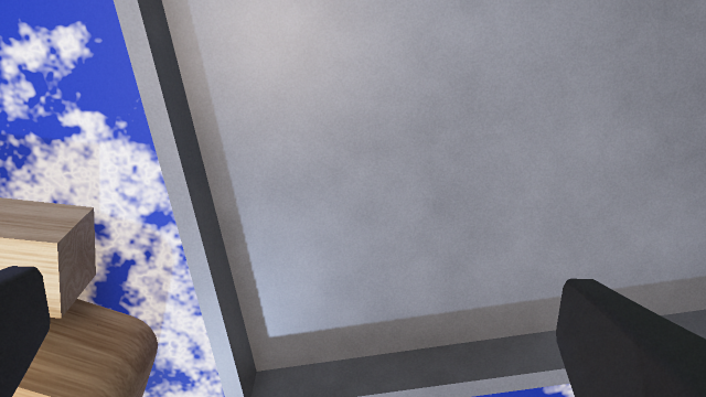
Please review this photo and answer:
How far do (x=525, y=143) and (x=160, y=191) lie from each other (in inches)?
5.64

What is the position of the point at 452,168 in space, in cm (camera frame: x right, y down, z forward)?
(3.9, -1.2, 24.4)

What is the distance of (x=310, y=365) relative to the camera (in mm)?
275

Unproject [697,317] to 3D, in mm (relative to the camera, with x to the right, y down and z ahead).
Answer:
(143, 49, 263)

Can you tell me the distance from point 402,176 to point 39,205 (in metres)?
0.142

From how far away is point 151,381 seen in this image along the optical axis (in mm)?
282

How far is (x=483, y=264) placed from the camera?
10.21 inches

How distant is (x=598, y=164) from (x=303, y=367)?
5.81 inches

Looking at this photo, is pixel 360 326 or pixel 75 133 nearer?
pixel 75 133

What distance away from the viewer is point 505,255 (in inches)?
10.15

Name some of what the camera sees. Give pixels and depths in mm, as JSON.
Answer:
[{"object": "tray", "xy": [423, 180], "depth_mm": 246}]

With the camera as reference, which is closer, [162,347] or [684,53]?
[684,53]

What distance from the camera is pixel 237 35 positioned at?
22.6cm

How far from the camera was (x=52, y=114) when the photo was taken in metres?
0.239

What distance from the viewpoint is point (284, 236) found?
25.4cm

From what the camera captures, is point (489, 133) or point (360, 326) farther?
point (360, 326)

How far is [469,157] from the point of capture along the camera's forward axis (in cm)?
24.3

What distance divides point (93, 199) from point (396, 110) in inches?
4.91
